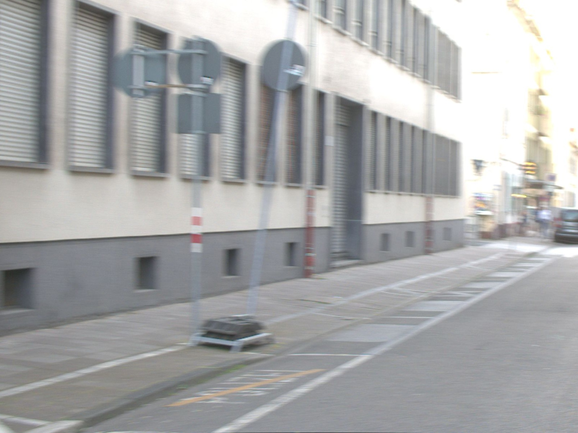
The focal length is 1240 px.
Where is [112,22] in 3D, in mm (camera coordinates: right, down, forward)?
(-2229, -2436, 15628)

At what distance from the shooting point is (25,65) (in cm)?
1356

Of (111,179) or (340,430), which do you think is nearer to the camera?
(340,430)

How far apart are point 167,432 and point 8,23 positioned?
632cm

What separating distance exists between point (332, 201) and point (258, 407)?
16.5 m

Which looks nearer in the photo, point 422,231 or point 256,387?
point 256,387

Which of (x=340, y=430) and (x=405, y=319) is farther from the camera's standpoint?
(x=405, y=319)

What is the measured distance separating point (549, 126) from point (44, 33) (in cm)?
6762

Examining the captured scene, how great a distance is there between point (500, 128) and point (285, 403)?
167ft

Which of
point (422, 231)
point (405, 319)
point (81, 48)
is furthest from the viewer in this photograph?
point (422, 231)

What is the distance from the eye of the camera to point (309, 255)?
24348 mm

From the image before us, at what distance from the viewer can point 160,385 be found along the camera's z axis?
33.7 ft

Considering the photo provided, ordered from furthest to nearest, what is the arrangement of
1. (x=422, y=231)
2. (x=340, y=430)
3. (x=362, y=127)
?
(x=422, y=231)
(x=362, y=127)
(x=340, y=430)

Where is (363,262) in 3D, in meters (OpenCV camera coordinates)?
(1.75, 1.06, 28.86)

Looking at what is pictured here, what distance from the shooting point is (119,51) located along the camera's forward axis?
15601 millimetres

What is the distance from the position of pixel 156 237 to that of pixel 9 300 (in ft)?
12.7

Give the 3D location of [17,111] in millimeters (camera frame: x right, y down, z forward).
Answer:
(-2932, -1130, 13400)

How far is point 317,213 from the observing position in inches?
973

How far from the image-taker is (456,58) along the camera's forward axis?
42.0 metres

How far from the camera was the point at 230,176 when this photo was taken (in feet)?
64.6

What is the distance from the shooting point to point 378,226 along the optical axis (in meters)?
30.5

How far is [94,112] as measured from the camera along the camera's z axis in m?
15.2

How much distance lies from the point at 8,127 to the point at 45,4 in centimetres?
161
